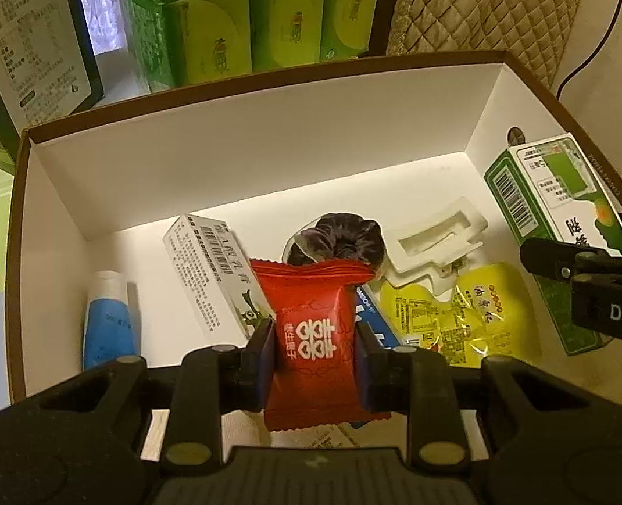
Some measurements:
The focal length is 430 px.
what is distance of the open white box located at (235, 159) to the camera
In millimetres, please. Answer in a sentence.

The open white box located at (235, 159) has a depth from the camera of 283 mm.

what depth is the white medicine carton located at (211, 272) at
In millimetres, please. Answer in a sentence.

The white medicine carton located at (211, 272) sits 246 mm from the camera.

In this picture, how far from the camera is the dark scrunchie located at (339, 237) (millimetres)? Answer in a sentence.

The depth at the dark scrunchie located at (339, 237) is 272 mm.

I need to know which is nearer the camera, the red candy packet located at (313, 339) or the blue tube located at (110, 316). Answer in a sentence.

Depth-wise, of the red candy packet located at (313, 339) and the blue tube located at (110, 316), the nearer is the red candy packet.

which is nearer, the yellow sachet located at (467, 316) or the surface at (604, 303)
Answer in a sentence.

Checking the yellow sachet located at (467, 316) against the surface at (604, 303), the one with less depth is the surface at (604, 303).

Which one's nearer, the white plastic insert located at (438, 243) or the surface at (211, 327)? Answer in a sentence.

Comparing the white plastic insert located at (438, 243) and the surface at (211, 327), the smaller distance from the camera belongs to the surface at (211, 327).

Depth-wise, the surface at (164, 167) or the surface at (147, 395): which comes first? Answer in a sentence.

Weighing the surface at (164, 167) against the surface at (147, 395) for camera distance, the nearer is the surface at (147, 395).

which of the surface at (282, 10) and the surface at (180, 10) does the camera see from farther away
Answer in a sentence.

Of the surface at (282, 10) and the surface at (180, 10), the one farther from the camera is the surface at (282, 10).

